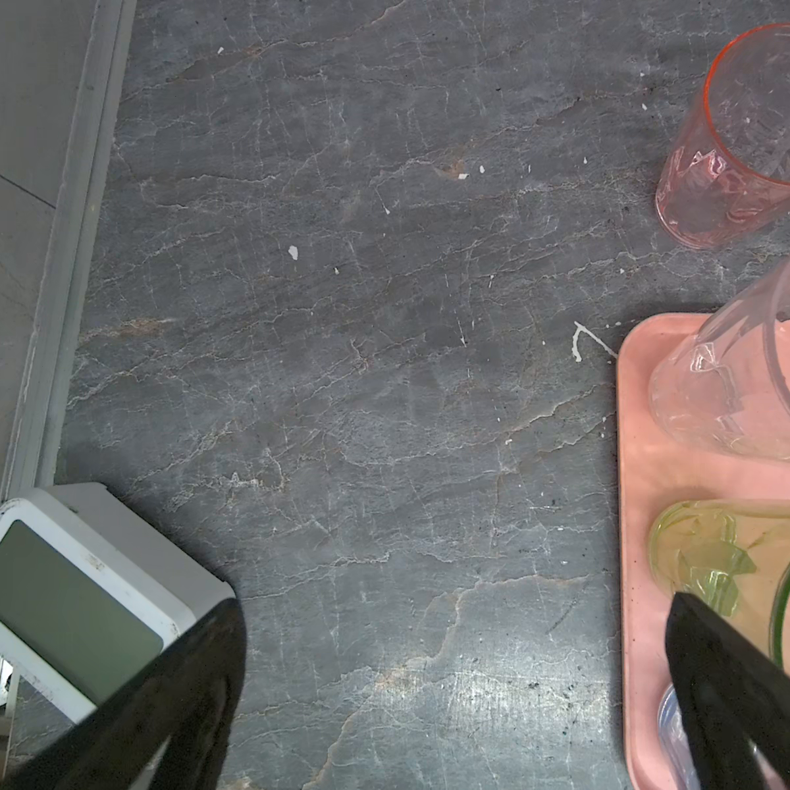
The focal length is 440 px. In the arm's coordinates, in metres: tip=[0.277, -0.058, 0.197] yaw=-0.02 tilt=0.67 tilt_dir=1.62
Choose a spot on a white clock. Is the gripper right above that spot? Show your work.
White clock: pixel (65, 601)
Where the gripper would land: (470, 528)
Error right in the image ~ -0.216 m
Error up in the image ~ -0.030 m
Image right, in the arm's axes = (cos(yaw), sin(yaw)) = (cos(-0.02), sin(-0.02)) = (1.000, -0.020)
Image up, in the arm's axes = (-sin(yaw), cos(yaw)) = (0.020, 1.000)
Move = error right * image right + error up * image up = -0.216 * (1.000, -0.020) + (-0.030) * (0.020, 1.000) = (-0.217, -0.026) m
New position = tip + move = (0.277, -0.058) + (-0.217, -0.026) = (0.060, -0.084) m
Distance to move = sqrt((-0.217)**2 + (-0.026)**2) = 0.219 m
Lined up (within 0.02 m)? 0.219 >= 0.02, so no
